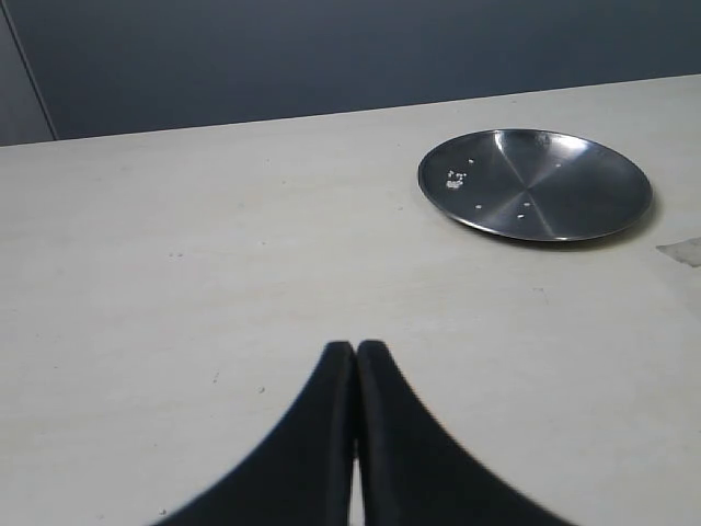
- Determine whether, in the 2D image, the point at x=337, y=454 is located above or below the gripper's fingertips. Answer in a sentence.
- In the 2D image, the point at x=337, y=454 is below the gripper's fingertips.
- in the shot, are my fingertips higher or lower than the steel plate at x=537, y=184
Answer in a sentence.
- The fingertips are lower in the shot.
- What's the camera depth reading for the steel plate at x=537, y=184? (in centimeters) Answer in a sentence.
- The camera depth at the steel plate is 49.7 cm.
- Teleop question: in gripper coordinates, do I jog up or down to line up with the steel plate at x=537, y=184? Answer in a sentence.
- To aim directly at the steel plate at x=537, y=184, the end effector must shift, in its own frame, down.
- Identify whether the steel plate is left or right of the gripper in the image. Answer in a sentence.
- With the gripper as reference, the steel plate sits to the right.
